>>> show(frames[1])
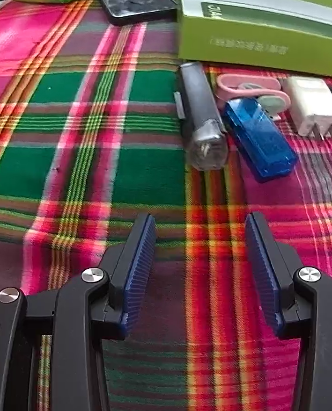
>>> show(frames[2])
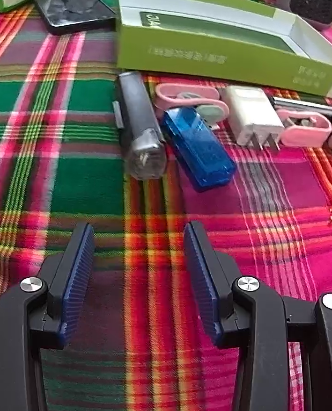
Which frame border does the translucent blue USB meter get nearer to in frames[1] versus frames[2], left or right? Right
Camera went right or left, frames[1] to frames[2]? Right
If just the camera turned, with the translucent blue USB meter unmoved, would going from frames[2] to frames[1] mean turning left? Yes
